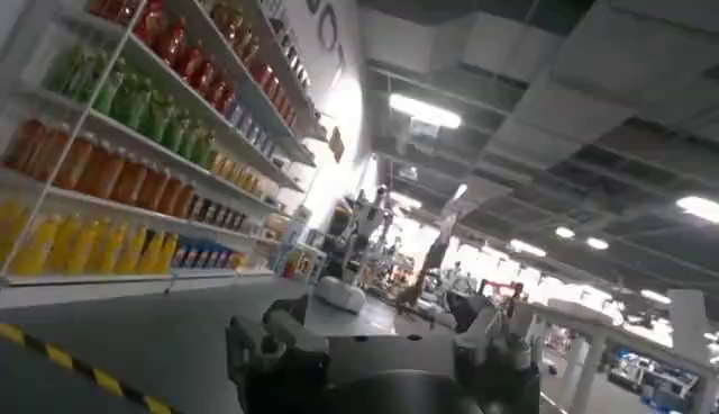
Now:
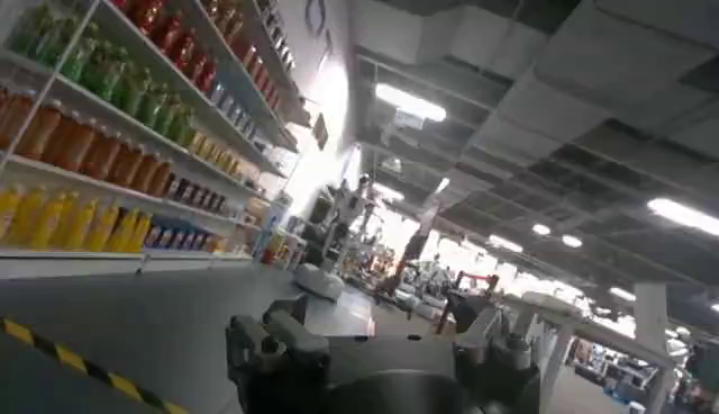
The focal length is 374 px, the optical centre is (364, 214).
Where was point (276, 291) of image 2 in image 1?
hidden
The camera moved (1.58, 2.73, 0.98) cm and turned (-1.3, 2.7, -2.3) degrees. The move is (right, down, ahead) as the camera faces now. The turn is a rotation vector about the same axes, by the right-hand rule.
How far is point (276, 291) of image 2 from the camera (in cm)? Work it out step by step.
In image 1: hidden, so can't triangulate
Depth ≈ 288.6 cm
